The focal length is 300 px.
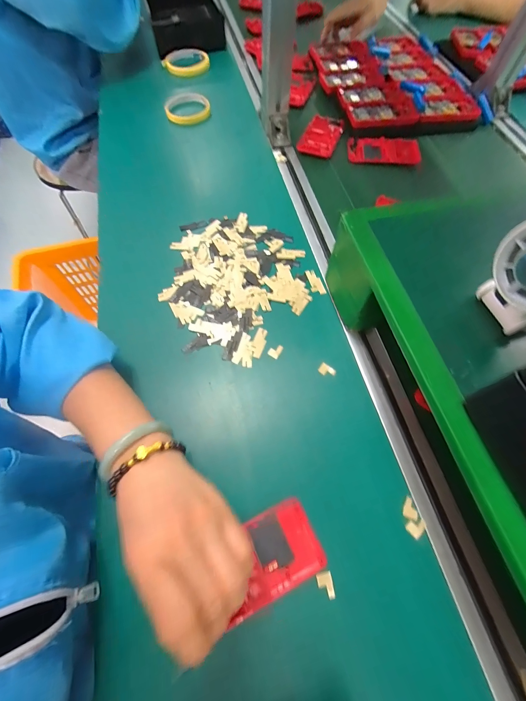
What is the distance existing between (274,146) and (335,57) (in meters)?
0.295

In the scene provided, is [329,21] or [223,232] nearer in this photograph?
[223,232]

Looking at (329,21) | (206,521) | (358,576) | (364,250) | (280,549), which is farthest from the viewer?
(329,21)

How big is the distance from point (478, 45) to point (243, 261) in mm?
749

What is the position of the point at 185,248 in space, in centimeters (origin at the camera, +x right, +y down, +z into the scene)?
(-11.3, -14.8, 43.6)

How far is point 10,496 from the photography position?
21.5 centimetres

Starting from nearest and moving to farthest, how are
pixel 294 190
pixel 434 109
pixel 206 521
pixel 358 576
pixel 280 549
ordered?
pixel 206 521
pixel 280 549
pixel 358 576
pixel 294 190
pixel 434 109

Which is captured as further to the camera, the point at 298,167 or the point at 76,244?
the point at 76,244

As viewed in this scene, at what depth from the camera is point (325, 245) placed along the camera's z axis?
457 mm

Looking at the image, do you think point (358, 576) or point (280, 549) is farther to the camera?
point (358, 576)

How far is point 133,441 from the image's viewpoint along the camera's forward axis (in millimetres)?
233

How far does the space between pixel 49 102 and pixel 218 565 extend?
1055 mm

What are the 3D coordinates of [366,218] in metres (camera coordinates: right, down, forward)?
(0.106, -0.137, 0.310)

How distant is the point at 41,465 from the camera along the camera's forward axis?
0.249 meters

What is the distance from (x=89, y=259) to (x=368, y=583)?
1.066 meters

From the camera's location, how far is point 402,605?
341 mm

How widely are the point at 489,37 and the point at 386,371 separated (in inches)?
32.44

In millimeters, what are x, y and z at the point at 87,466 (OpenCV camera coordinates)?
(-176, 116, 301)

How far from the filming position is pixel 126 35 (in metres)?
0.597

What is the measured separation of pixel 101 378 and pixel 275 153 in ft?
1.562

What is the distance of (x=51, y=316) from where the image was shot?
0.975 ft

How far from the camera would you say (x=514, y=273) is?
21.7cm

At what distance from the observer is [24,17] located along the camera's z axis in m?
0.588
